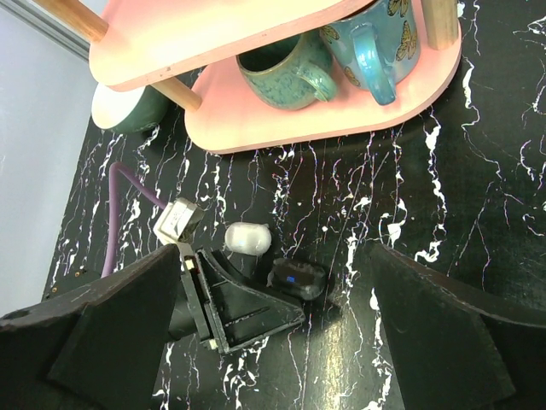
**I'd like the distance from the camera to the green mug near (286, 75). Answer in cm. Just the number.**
36

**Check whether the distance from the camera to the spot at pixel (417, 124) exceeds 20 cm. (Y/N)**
Y.

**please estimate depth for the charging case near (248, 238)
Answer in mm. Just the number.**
423

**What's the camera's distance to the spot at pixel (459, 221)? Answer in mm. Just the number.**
329

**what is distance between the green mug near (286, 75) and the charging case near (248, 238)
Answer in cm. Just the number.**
20

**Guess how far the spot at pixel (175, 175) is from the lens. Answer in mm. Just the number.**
561

